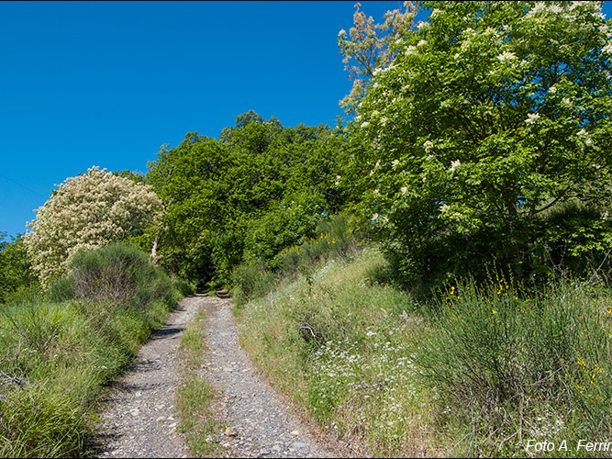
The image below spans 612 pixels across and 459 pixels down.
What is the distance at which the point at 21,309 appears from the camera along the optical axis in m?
6.19

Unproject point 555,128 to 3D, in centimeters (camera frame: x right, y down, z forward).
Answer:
(389, -157, 562)

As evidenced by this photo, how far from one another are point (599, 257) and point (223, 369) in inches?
293

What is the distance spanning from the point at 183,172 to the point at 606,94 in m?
26.3

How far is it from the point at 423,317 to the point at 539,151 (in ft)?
11.5

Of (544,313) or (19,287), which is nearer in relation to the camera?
(544,313)

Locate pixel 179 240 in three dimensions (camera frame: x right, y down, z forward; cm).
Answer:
(-1010, 84, 2812)

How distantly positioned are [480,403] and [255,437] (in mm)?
2714

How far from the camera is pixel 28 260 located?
65.9 feet

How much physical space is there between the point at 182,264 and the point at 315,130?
56.5 feet

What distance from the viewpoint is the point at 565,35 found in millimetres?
6119

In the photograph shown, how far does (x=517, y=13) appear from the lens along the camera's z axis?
6854mm

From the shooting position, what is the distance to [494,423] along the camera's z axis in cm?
365

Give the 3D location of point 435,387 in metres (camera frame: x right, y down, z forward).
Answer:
(1.52, 1.86, 4.20)

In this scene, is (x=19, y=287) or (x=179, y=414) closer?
(x=179, y=414)

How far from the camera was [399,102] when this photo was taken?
681cm

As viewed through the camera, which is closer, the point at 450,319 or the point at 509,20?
the point at 450,319

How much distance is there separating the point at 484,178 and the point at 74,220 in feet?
69.7

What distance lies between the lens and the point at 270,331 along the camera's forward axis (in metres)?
9.09

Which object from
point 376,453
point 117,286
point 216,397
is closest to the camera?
point 376,453

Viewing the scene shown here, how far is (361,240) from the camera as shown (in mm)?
13991

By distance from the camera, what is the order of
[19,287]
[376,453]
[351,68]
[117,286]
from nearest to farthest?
1. [376,453]
2. [19,287]
3. [117,286]
4. [351,68]

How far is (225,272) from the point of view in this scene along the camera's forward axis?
2388cm
